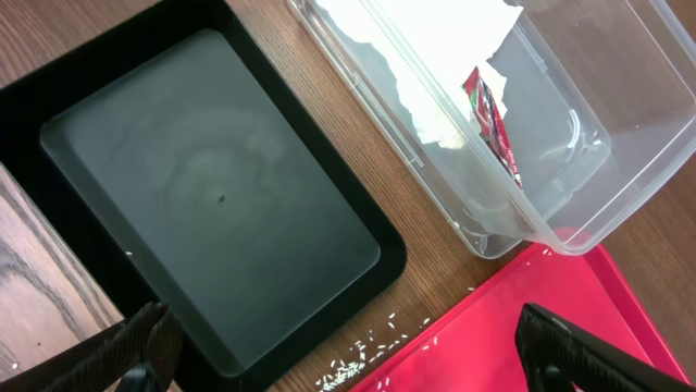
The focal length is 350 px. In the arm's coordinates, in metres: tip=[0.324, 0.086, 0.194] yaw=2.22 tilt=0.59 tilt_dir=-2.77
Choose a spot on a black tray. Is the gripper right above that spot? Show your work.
Black tray: pixel (199, 194)
Where the gripper would land: (303, 262)
Offset right in the picture: about -0.085 m
Offset up in the picture: about 0.056 m
Picture right, in the arm's axes = (cos(yaw), sin(yaw)) = (cos(2.22), sin(2.22)) = (-0.605, 0.797)
Picture up, in the arm's axes = (-sin(yaw), cos(yaw)) = (-0.797, -0.605)
Move = offset right * picture right + offset up * picture up = -0.085 * (-0.605, 0.797) + 0.056 * (-0.797, -0.605) = (0.007, -0.102) m
New position = tip + move = (0.324, 0.086) + (0.007, -0.102) = (0.331, -0.016) m
Distance to move = sqrt(0.007^2 + (-0.102)^2) = 0.102 m
Lined up (within 0.02 m)? 0.102 >= 0.02, so no
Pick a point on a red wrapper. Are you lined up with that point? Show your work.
Red wrapper: pixel (484, 107)
Where the gripper would land: (303, 262)
Offset right in the picture: about 0.138 m
Offset up in the picture: about 0.126 m
Picture right, in the arm's axes = (cos(yaw), sin(yaw)) = (cos(2.22), sin(2.22)) = (-0.605, 0.797)
Picture up, in the arm's axes = (-sin(yaw), cos(yaw)) = (-0.797, -0.605)
Move = offset right * picture right + offset up * picture up = 0.138 * (-0.605, 0.797) + 0.126 * (-0.797, -0.605) = (-0.184, 0.034) m
New position = tip + move = (0.324, 0.086) + (-0.184, 0.034) = (0.140, 0.120) m
Distance to move = sqrt((-0.184)^2 + 0.034^2) = 0.187 m
Lined up (within 0.02 m)? 0.187 >= 0.02, so no
